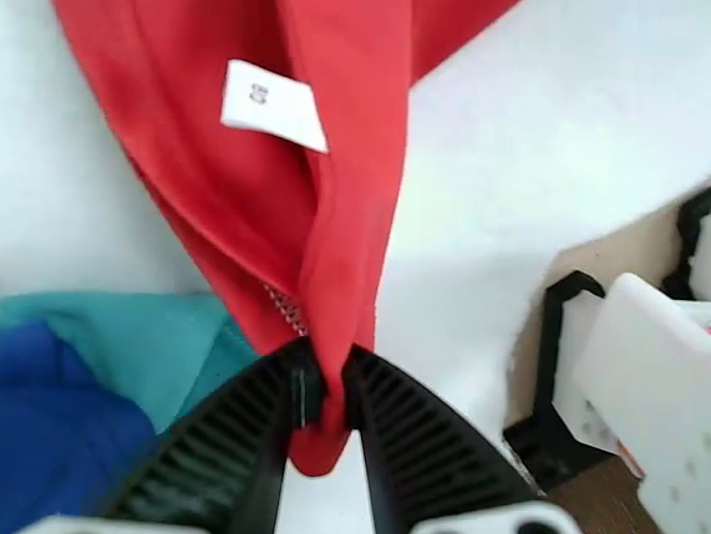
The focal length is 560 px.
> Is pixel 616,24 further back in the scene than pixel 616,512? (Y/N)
N
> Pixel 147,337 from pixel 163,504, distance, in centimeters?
10.4
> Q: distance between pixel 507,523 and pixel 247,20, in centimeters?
12.9
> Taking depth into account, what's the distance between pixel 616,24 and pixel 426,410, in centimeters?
13.4
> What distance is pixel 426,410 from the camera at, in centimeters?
10.5
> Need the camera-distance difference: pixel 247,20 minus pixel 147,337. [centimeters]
-3.3
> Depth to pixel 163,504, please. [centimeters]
8.2
